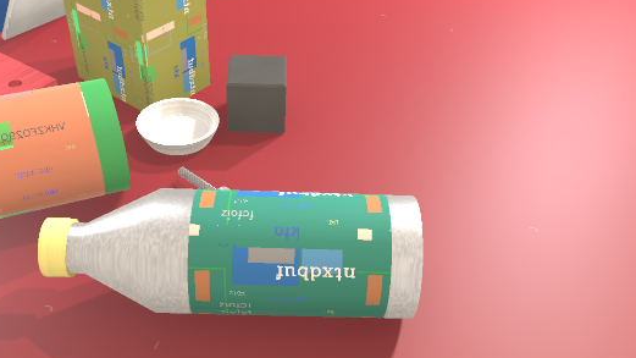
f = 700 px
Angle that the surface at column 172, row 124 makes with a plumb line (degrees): 90 deg
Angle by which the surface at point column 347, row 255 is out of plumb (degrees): 45 deg
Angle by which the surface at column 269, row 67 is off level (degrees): 0 deg
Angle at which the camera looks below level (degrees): 40 deg
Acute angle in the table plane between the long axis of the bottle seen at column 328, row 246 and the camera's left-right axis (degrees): 1 deg
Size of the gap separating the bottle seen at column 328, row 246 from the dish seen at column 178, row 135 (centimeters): 8.4 cm
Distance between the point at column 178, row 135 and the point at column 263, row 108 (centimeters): 6.1 cm
